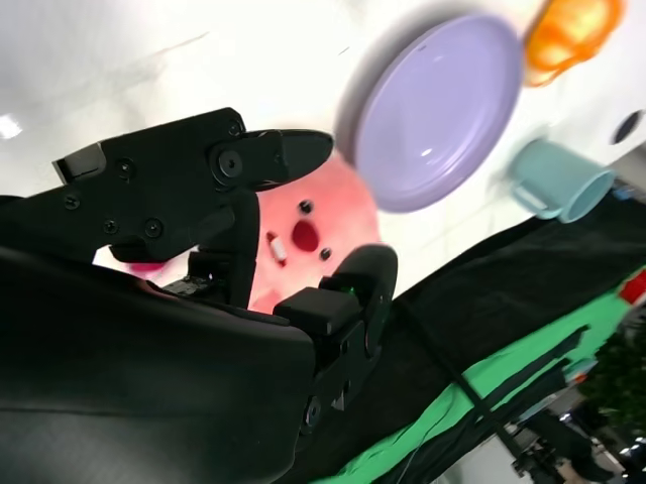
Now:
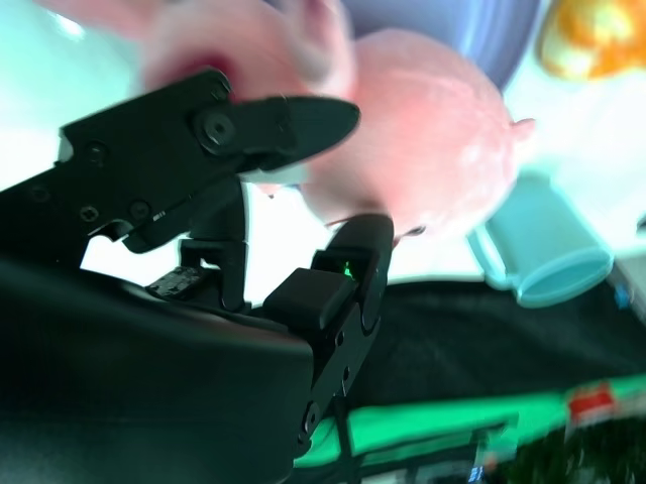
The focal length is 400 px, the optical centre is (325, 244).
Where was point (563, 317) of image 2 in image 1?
[586, 229]
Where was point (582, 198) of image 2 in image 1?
[571, 140]
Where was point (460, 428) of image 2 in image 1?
[547, 351]
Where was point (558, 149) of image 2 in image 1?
[546, 119]
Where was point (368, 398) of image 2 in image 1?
[470, 355]
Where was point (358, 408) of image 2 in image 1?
[469, 366]
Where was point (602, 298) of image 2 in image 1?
[609, 202]
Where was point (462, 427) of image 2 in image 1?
[548, 350]
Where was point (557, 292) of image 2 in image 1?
[586, 208]
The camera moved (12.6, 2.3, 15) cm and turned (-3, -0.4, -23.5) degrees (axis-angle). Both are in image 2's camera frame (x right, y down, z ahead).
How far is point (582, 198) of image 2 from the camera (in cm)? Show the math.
Match in image 1: (571, 140)
Lens distortion: small
With the camera's turn undone = (571, 140) rotated by (3, 0.4, 23.5) degrees = (602, 227)
Shift in y = 227 − 198 = 29 px
Pixels from centre = 227 − 244 = -17 px
Depth = (focal length × move down − pixels from centre × move ahead) ÷ shift = (400 × 2.3 − (-17) × 15) ÷ 29 = (920 − (-255)) ÷ 29 = 1175 ÷ 29 = 40.5 cm
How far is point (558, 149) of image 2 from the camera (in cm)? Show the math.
Match in image 1: (546, 119)
Lens distortion: small
With the camera's turn undone = (546, 119) rotated by (3, 0.4, 23.5) degrees = (589, 197)
Shift in y = 197 − 149 = 48 px
Pixels from centre = 197 − 244 = -47 px
Depth = (focal length × move down − pixels from centre × move ahead) ÷ shift = (400 × 2.3 − (-47) × 15) ÷ 48 = (920 − (-705)) ÷ 48 = 1625 ÷ 48 = 33.9 cm
